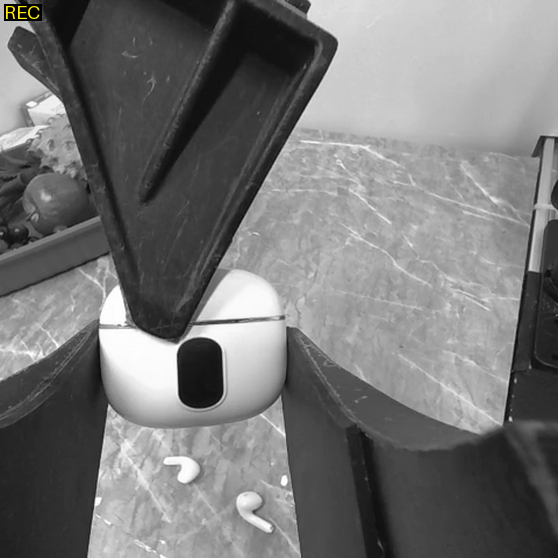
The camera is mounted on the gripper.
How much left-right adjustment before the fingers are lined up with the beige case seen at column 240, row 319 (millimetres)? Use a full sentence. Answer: The horizontal offset in the image from the tool tip to the beige case seen at column 240, row 319 is 12 mm right.
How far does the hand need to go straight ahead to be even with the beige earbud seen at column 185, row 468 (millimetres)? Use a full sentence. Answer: The approach-axis offset between the TCP and the beige earbud seen at column 185, row 468 is 28 mm.
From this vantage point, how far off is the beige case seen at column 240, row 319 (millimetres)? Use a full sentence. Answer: Relative to the camera, the beige case seen at column 240, row 319 sits at a depth of 123 mm.
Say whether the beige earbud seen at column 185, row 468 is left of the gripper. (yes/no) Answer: Yes
